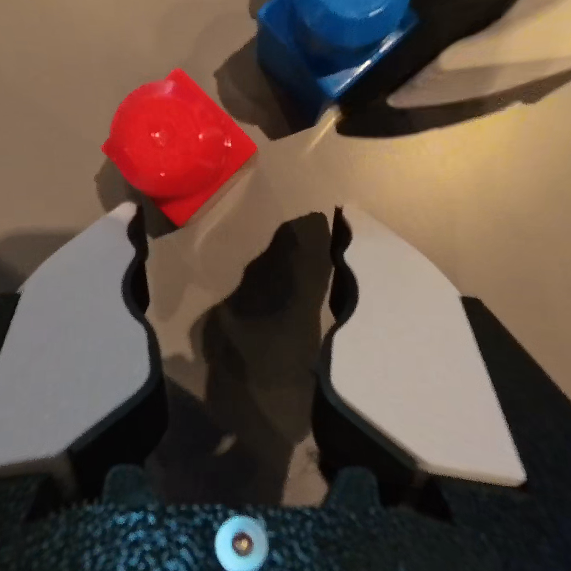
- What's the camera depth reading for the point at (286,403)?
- 0.169 meters.
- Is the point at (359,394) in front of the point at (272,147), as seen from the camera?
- Yes.
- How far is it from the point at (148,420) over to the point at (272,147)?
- 0.107 meters.
